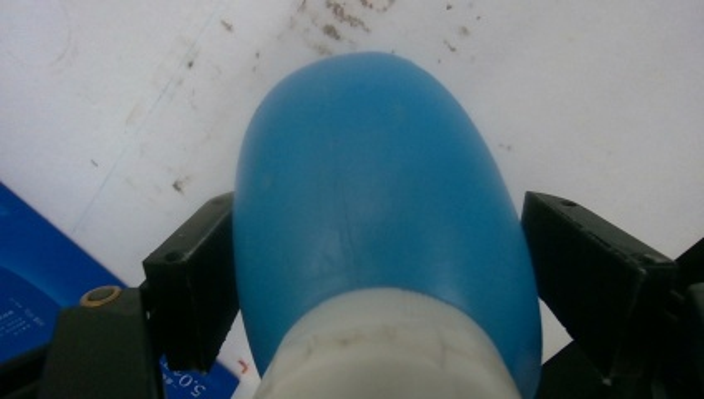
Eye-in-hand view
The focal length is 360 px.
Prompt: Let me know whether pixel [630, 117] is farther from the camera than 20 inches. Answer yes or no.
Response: No

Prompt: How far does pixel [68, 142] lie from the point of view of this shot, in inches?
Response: Approximately 9.1 inches

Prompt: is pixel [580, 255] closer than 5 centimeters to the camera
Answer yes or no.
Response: No

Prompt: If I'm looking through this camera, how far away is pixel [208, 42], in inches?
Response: Approximately 8.2 inches

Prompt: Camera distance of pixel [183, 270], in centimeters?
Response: Approximately 6.9 centimeters

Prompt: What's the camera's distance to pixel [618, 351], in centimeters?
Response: Approximately 6.8 centimeters

